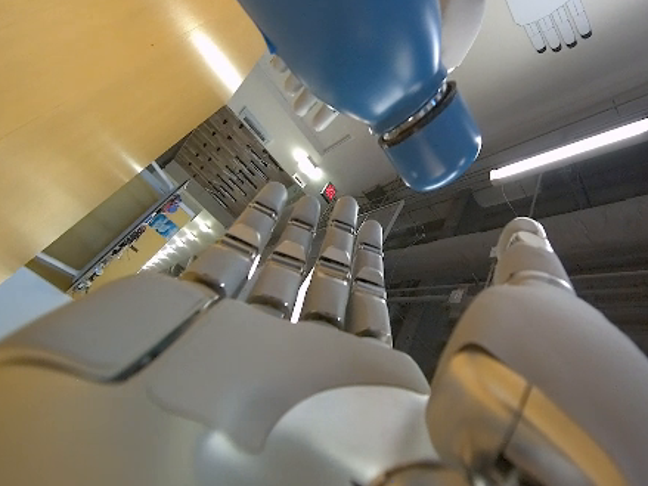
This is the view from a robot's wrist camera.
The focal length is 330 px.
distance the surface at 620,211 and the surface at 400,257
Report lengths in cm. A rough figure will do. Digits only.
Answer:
188
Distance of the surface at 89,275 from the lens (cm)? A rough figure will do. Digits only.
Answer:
323
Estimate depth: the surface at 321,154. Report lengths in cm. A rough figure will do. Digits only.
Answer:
478
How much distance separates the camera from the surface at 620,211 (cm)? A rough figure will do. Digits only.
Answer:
203
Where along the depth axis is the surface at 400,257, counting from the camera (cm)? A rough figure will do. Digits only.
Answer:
335
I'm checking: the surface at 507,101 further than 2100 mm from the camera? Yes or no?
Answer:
Yes.
